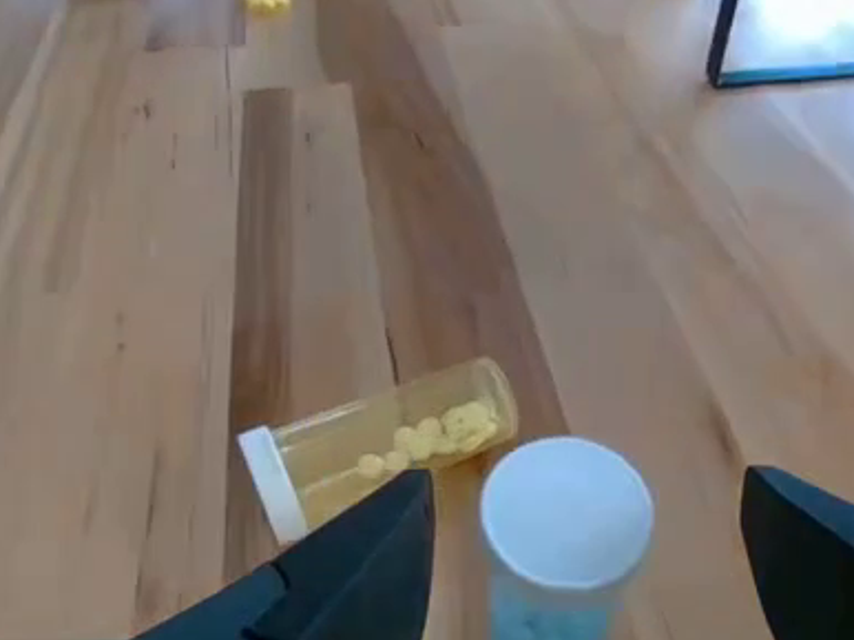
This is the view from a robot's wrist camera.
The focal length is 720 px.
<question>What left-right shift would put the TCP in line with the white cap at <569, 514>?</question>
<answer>left 0.5 cm</answer>
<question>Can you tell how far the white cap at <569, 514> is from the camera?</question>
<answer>~10.7 cm</answer>
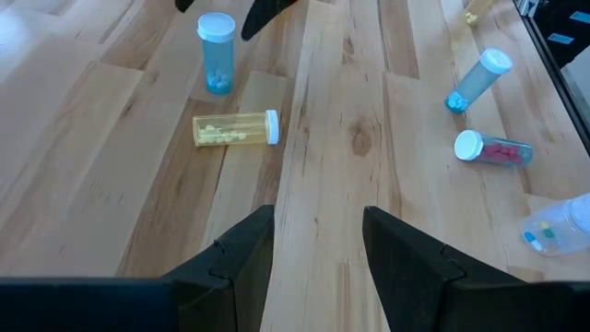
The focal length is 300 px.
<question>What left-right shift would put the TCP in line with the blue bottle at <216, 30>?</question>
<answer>left 6.9 cm</answer>
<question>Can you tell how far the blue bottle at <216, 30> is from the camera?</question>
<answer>~21.5 cm</answer>
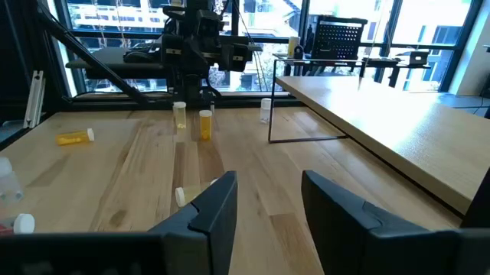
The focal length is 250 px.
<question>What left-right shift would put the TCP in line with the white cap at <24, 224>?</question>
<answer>left 27.0 cm</answer>
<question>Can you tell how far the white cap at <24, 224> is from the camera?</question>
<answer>~28.2 cm</answer>
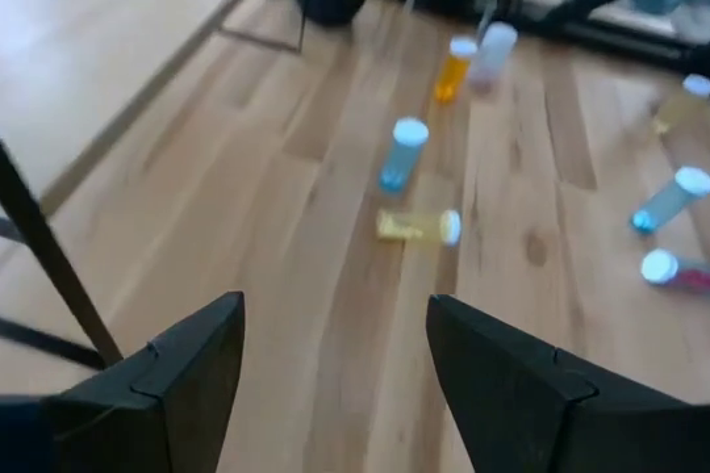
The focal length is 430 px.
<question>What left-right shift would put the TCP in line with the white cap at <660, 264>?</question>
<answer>right 28.1 cm</answer>
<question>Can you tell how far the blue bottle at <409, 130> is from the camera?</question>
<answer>~34.1 cm</answer>
